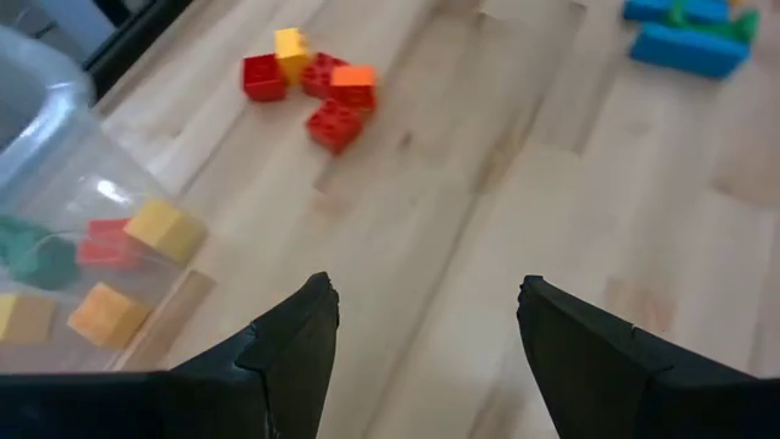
Q1. left shift needed to align gripper with the small orange studded block seen at (106, 318)? Write 1 for yes and 0 for no.
A1. 1

Q2. in gripper frame, up/down to the small orange studded block seen at (106, 318)? (in centimetres) Reply in plain English.
A2. In the tool frame, the up-or-down offset from the tool line to the small orange studded block seen at (106, 318) is 9.3 centimetres down.

Q3. How far must the arm move sideways so the gripper is aligned with the yellow block seen at (161, 226)? (in centimetres) Reply in plain English.
A3. The lateral offset of the yellow block seen at (161, 226) from the gripper fingertips is 16.9 centimetres left.

Q4. Along the gripper's pointing direction, how far is the fingertip plane from the yellow block seen at (161, 226)? (in centimetres) Reply in plain English.
A4. Projected onto the approach axis, the distance from the fingertips to the yellow block seen at (161, 226) comes to 15.3 centimetres.

